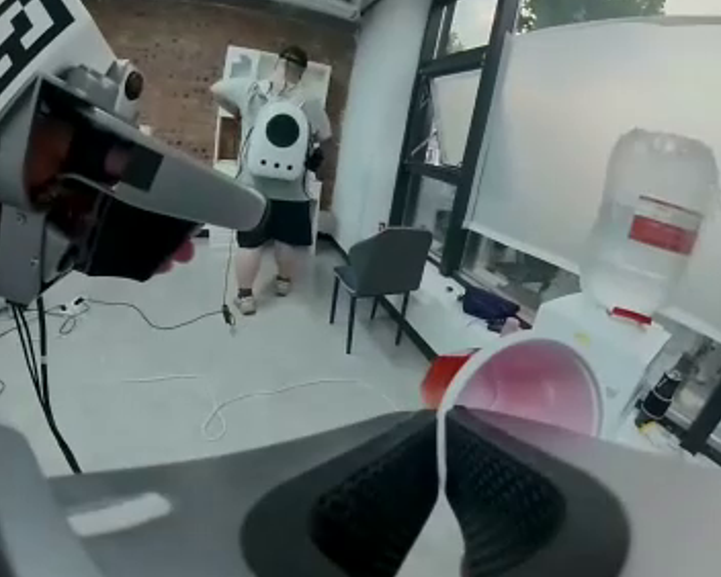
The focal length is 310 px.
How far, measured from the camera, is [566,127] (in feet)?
3.812

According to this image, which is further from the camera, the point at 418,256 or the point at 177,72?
the point at 177,72

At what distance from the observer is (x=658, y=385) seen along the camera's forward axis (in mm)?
754

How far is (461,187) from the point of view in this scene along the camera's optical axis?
1.845 metres

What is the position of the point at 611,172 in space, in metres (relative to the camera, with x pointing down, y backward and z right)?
(-0.270, -0.540, 0.581)

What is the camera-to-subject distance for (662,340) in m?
0.530

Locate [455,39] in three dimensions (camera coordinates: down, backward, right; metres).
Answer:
(-1.982, -1.923, 0.659)

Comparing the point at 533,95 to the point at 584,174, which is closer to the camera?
the point at 584,174

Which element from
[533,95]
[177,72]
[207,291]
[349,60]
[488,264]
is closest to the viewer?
[533,95]

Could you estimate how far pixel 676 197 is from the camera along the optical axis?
397mm

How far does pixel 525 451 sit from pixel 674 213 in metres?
0.698

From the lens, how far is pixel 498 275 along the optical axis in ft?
5.850

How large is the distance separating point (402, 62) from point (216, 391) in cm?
269.9

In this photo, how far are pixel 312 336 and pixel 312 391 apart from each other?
1.593ft

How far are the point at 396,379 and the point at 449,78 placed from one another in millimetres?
2216

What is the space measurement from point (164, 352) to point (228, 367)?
378 mm

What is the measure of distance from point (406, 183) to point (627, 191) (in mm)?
2318

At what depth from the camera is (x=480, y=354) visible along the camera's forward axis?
0.105 meters

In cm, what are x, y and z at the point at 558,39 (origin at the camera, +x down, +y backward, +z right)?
(-131.6, -109.3, 96.9)

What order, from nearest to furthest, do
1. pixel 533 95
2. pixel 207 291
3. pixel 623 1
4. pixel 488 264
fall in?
pixel 623 1 < pixel 533 95 < pixel 488 264 < pixel 207 291

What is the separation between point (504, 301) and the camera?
156.5 cm

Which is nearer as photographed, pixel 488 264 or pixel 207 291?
pixel 488 264

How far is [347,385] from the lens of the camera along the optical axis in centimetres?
159.9
